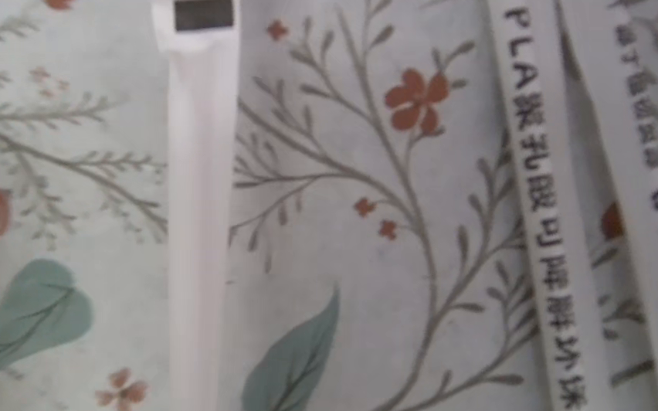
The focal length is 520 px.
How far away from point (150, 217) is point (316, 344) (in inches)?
1.80

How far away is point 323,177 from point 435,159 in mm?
24

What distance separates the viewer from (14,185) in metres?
0.105

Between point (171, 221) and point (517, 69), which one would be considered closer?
point (171, 221)

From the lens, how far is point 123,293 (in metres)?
0.108

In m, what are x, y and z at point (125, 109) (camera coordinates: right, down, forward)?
(-0.045, -0.020, 0.111)

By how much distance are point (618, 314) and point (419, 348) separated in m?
0.042

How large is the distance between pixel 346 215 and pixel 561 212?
0.146 ft

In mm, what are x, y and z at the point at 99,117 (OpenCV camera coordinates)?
(-51, -19, 110)

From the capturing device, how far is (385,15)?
0.124 meters

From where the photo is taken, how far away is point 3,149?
10.5cm

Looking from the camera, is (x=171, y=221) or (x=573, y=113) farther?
(x=573, y=113)

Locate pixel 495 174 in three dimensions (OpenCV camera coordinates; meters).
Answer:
(0.033, -0.005, 0.126)

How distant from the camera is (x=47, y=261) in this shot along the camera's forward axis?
4.15 inches

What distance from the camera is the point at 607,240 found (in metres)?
0.129

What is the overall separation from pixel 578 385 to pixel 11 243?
5.05 inches

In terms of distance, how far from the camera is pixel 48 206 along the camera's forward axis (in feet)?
0.349

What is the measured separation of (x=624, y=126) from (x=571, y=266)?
29mm

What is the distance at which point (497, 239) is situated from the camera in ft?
0.411

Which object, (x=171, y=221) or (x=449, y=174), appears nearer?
(x=171, y=221)

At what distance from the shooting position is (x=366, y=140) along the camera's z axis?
0.121 m
